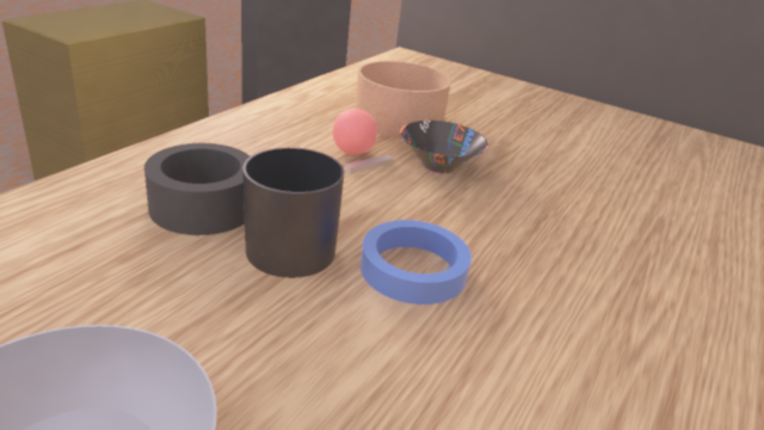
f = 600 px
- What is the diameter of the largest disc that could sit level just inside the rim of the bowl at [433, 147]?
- 10.6cm.
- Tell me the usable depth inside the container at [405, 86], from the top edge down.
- 6.2cm.
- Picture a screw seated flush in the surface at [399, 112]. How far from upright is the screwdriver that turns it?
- 89 deg.
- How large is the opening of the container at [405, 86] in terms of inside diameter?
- 12.4cm.
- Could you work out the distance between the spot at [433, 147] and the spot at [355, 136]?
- 11.3cm.
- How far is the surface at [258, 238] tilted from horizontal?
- 88 deg.
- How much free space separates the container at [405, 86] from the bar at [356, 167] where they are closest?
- 7.3cm.
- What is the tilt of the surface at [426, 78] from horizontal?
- 89 deg.
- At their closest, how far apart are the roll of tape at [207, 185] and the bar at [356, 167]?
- 12.8cm.
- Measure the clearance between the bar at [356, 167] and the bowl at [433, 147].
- 2.5cm.
